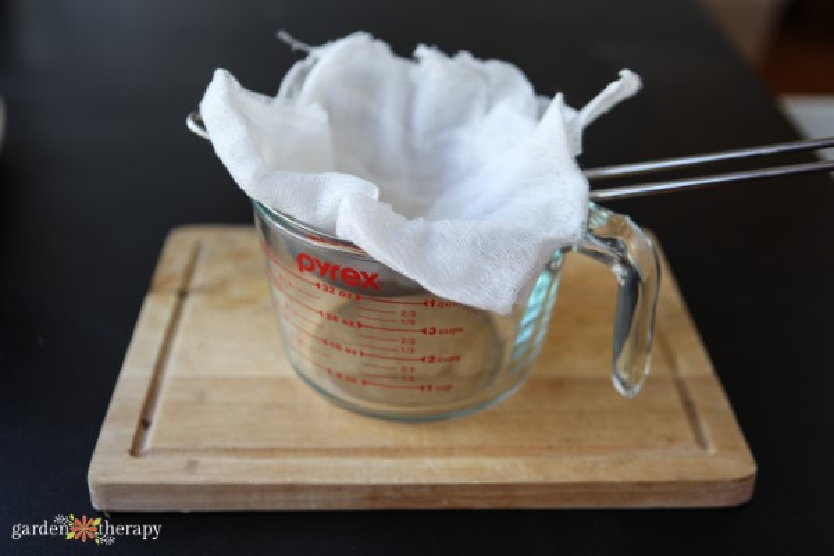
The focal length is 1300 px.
**Question:** Estimate how far from the lens point (412, 471) is. Tell me briefly.
**Answer:** Depth: 0.639 m.

**Question:** Looking at this photo, what's the depth of the glass measuring cup? Tell me briefly.
**Answer:** 0.639 m or so.

**Question:** depth check: the wooden cutting board vs point (123, 184), which is farther
Tell me briefly.
**Answer:** Point (123, 184).

**Question:** Range to the measuring cup handle at (630, 292)? Tell me briefly.
**Answer:** Somewhere near 0.631 m.

**Question:** In this image, is the white fabric cloth over 0.3 m away from the camera?
**Answer:** yes

